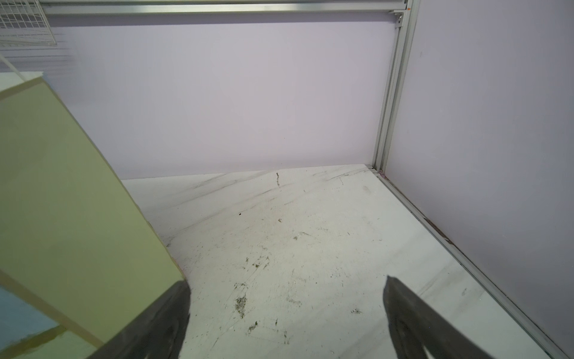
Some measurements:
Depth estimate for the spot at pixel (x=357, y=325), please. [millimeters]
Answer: ~254 millimeters
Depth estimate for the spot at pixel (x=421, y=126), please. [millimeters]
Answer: ~486 millimeters
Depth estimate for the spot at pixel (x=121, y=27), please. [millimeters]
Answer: ~459 millimeters
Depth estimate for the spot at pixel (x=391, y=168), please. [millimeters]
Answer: ~617 millimeters
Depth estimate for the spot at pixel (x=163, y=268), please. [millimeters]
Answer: ~247 millimeters
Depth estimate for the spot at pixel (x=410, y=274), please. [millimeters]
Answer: ~312 millimeters
